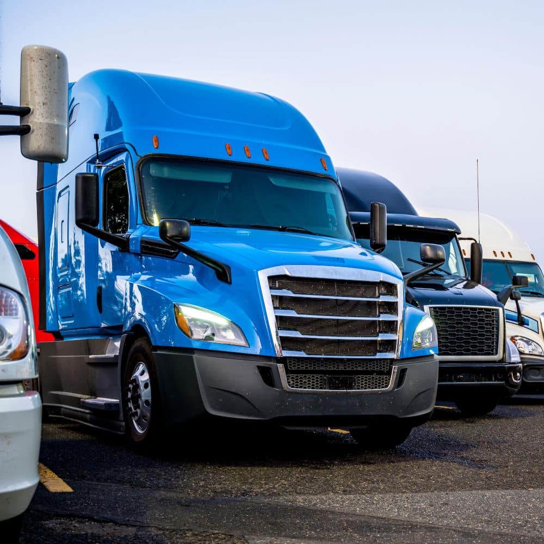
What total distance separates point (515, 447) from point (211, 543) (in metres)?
4.79

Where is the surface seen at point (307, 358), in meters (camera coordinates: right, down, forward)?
(0.28, 0.68, 7.07)

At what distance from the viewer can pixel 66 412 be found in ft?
30.3

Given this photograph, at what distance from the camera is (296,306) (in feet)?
23.4

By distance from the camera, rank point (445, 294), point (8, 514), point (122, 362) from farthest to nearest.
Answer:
point (445, 294) → point (122, 362) → point (8, 514)

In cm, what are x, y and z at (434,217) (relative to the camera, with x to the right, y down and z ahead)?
(249, -83, 1366)

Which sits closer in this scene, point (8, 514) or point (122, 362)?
point (8, 514)

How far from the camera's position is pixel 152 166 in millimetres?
8203

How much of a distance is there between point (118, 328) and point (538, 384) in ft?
24.5

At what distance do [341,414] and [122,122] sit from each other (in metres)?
3.51

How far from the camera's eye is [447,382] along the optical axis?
1107 centimetres

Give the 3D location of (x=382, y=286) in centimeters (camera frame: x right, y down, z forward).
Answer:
(93, 12, 752)

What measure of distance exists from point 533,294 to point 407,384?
826cm

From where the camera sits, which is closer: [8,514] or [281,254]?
[8,514]

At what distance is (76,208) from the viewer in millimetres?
7855

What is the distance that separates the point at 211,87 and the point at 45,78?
5244 millimetres

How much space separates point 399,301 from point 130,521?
11.4 ft

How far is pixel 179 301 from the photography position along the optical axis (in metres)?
6.92

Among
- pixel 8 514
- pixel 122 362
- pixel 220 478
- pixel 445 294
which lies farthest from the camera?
pixel 445 294

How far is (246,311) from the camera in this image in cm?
695

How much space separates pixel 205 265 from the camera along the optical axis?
724 centimetres

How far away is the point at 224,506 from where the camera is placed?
213 inches
